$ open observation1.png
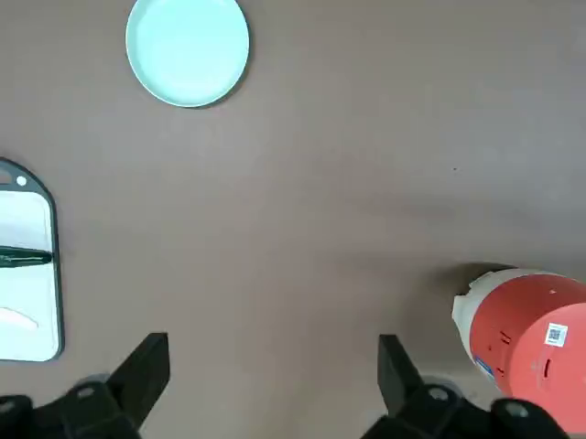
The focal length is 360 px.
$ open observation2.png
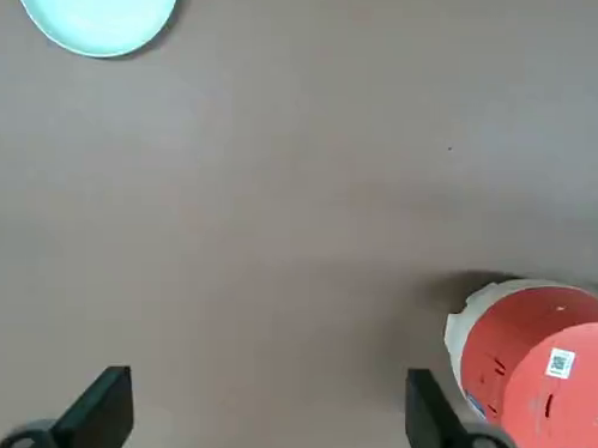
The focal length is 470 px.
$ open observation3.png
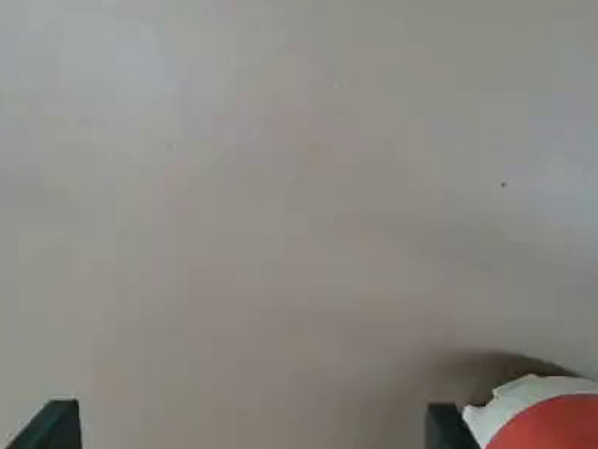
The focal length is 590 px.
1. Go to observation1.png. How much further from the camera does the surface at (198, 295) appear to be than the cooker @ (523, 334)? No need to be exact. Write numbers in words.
twenty centimetres
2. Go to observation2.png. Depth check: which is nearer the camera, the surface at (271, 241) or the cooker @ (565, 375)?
the cooker @ (565, 375)
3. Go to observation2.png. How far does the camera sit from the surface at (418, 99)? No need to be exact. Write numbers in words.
fifty-six centimetres
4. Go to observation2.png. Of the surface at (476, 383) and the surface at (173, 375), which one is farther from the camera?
the surface at (173, 375)
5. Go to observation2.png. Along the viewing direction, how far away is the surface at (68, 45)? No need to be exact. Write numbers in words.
fifty-three centimetres
